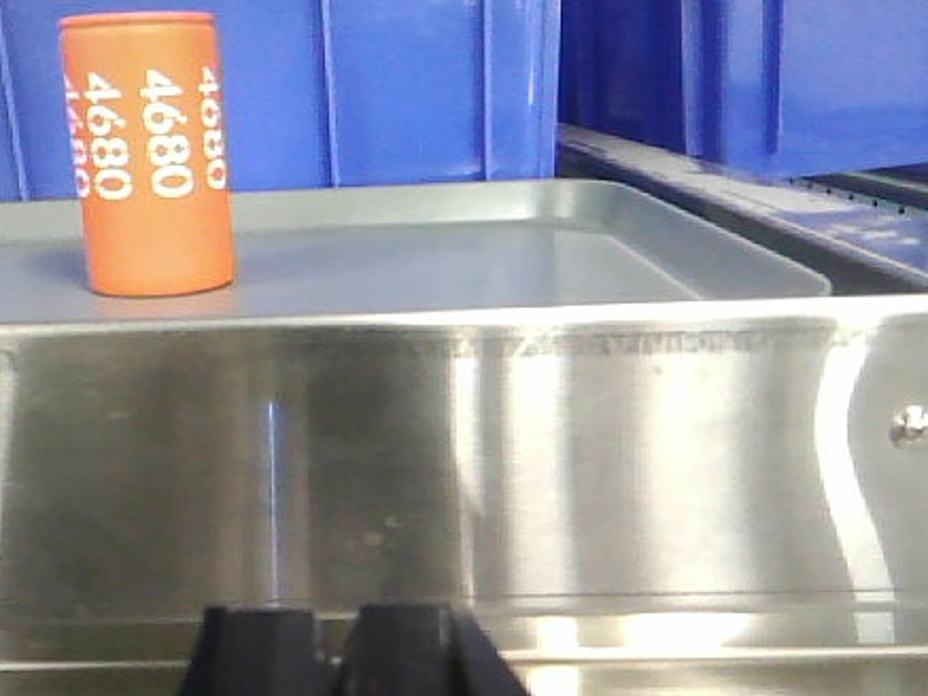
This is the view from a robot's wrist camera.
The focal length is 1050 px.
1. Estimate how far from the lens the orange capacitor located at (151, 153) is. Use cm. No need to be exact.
approximately 31 centimeters
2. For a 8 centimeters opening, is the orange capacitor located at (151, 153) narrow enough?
yes
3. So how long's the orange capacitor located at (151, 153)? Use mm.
approximately 82 millimeters
